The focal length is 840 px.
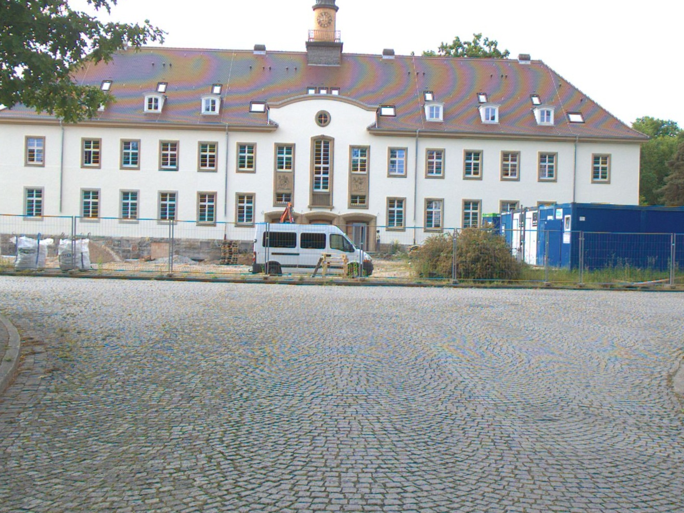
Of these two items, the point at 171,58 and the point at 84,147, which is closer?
the point at 84,147

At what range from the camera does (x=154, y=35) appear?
1228cm

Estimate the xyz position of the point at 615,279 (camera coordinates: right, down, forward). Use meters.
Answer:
(10.29, 0.83, 31.31)

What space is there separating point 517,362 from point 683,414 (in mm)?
2780

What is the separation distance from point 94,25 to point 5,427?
5756 millimetres

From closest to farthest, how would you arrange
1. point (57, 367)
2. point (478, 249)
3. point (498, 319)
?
point (57, 367) → point (498, 319) → point (478, 249)

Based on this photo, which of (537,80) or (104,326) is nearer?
(104,326)

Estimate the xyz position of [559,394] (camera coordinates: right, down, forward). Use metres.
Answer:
(2.24, 1.35, 8.58)

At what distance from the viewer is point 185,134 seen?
64551 millimetres

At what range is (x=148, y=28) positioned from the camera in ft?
39.6

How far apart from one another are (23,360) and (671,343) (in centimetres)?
986

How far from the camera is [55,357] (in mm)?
10825

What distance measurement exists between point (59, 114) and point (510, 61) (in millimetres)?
63980

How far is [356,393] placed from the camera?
27.0 ft

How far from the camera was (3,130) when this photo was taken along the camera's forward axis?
211 feet

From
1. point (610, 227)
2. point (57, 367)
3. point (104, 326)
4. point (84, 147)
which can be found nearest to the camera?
point (57, 367)

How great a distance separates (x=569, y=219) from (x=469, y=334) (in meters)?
22.9

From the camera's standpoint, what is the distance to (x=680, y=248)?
34616 mm

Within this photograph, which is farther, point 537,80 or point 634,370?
point 537,80

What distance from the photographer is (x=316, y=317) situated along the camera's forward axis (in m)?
15.9

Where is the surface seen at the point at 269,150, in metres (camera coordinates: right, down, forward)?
(-5.60, -7.81, 64.80)

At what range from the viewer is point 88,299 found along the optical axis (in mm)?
19623

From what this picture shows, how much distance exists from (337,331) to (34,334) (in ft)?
15.7
